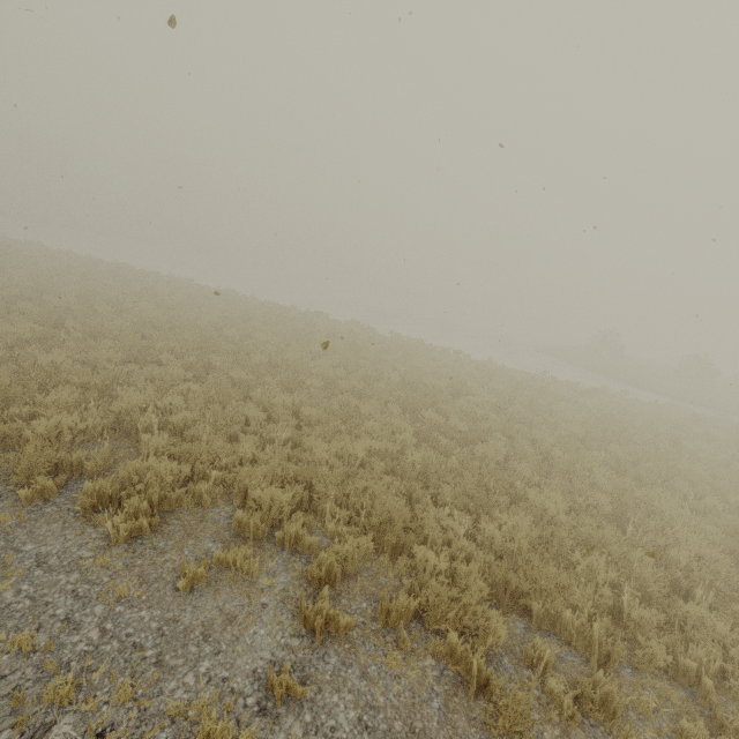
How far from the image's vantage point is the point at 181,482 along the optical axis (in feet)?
17.9

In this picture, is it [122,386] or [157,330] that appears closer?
[122,386]

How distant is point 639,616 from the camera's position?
15.1 ft

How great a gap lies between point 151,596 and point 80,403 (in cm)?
469

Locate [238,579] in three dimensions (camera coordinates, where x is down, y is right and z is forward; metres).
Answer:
(2.36, -1.48, 4.17)

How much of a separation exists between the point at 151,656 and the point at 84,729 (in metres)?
0.58

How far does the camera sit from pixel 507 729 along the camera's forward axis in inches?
125

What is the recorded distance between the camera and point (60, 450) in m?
5.07

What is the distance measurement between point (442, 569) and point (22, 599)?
4280mm

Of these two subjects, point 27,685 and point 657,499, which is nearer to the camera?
point 27,685

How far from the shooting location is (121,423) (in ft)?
23.0

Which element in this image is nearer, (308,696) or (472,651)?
(308,696)

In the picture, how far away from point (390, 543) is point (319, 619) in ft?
5.19

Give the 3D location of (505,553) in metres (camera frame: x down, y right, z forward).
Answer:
(2.58, 1.90, 5.17)

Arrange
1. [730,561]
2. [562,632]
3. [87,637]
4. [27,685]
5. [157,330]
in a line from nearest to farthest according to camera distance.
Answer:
[27,685] → [87,637] → [562,632] → [730,561] → [157,330]

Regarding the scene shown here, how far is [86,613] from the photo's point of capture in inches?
137

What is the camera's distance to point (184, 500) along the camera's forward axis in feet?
16.5

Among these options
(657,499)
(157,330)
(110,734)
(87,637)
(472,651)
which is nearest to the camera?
(110,734)

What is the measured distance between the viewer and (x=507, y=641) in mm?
4102

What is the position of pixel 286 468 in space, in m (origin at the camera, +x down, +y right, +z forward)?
(1.66, -1.39, 6.21)

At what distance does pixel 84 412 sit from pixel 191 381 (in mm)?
2490

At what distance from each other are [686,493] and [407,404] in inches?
269

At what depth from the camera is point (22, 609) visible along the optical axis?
3412 millimetres
